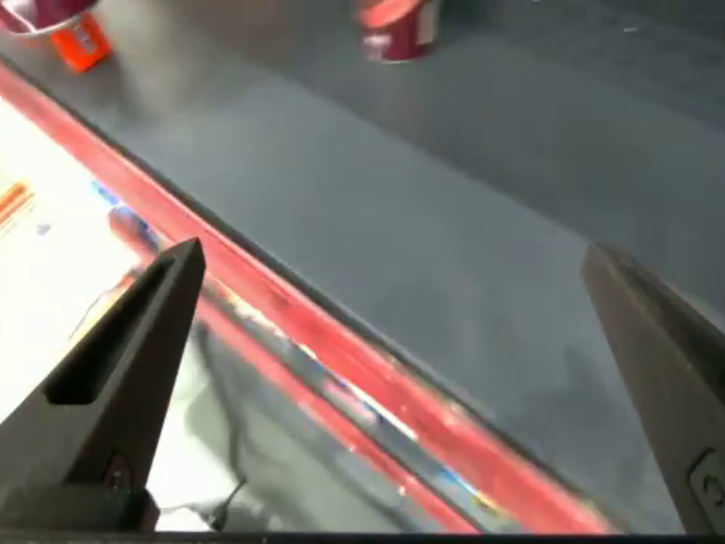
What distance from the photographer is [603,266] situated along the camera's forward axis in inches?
4.46

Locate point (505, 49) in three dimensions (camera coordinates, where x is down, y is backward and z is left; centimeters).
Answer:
(-19.0, -42.0, -12.1)

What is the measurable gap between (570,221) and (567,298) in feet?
0.20

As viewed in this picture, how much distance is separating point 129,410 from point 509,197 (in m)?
0.31

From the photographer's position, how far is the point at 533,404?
276 mm

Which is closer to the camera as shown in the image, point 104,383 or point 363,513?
point 104,383

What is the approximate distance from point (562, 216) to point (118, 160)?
337mm

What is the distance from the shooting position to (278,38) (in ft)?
1.48

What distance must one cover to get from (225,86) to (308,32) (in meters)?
0.09

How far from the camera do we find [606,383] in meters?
0.28

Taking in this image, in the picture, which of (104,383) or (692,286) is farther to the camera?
(692,286)

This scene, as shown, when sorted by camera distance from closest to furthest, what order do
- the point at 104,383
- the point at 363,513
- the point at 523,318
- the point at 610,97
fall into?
the point at 104,383
the point at 523,318
the point at 610,97
the point at 363,513

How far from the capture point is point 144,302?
3.92 inches

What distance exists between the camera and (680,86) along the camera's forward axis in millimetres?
365

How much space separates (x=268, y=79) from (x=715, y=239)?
357 mm

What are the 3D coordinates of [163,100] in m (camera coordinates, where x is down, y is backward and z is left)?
(-0.146, -0.420, 0.170)

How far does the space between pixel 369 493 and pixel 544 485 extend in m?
0.92

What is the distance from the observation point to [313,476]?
1.16 metres

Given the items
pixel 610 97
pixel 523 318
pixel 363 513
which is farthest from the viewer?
pixel 363 513

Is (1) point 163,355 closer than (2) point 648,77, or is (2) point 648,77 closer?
(1) point 163,355

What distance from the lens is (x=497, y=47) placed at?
0.42 metres

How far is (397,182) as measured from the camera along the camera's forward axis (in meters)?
0.36

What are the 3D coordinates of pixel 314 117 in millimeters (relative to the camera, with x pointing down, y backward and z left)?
(-125, -398, 39)
